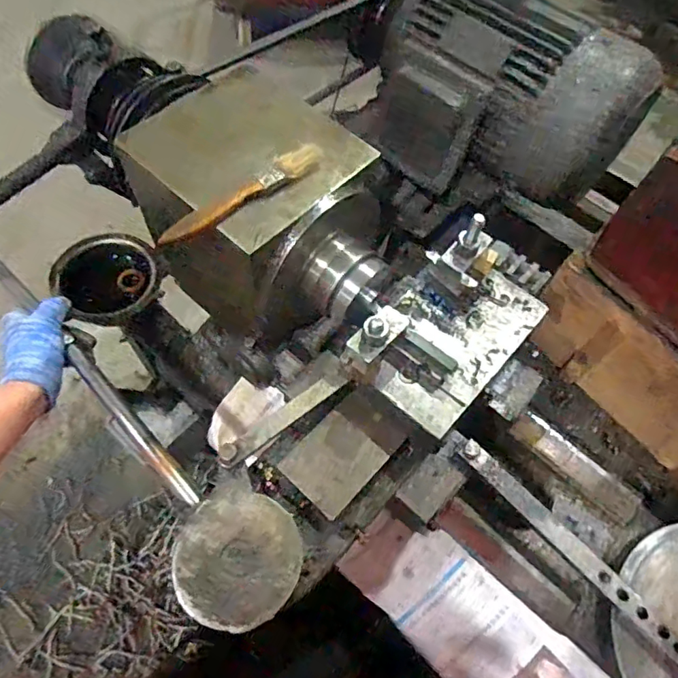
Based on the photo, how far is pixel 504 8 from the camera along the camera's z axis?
591mm

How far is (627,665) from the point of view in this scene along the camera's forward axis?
1.360ft

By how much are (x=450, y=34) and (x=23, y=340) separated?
55.8 cm

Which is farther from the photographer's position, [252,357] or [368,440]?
[252,357]

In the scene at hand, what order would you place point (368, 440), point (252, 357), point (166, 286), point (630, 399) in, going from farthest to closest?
point (166, 286) → point (630, 399) → point (252, 357) → point (368, 440)

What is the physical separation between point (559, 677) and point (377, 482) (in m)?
0.269

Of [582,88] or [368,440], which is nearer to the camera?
[368,440]

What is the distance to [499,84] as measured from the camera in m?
0.569

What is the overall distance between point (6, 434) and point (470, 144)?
1.849 feet

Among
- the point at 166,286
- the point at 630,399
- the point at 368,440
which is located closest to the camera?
the point at 368,440

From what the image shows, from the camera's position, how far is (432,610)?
53.3cm

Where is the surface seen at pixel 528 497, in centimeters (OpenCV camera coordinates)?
(16.7, 14.0, 45.6)

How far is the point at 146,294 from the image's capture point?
2.182ft

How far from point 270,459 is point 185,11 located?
2063mm

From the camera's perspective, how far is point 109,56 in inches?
20.85

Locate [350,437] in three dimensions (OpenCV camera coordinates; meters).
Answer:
(0.010, 0.089, 0.468)

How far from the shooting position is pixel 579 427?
25.82 inches

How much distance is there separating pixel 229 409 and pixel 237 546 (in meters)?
0.256

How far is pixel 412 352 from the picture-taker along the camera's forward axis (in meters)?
0.459

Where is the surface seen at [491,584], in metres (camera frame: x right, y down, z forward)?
(0.156, 0.251, 0.530)

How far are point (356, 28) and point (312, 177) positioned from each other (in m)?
0.350

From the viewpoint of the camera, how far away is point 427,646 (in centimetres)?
52.8

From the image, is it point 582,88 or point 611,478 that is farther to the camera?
point 582,88
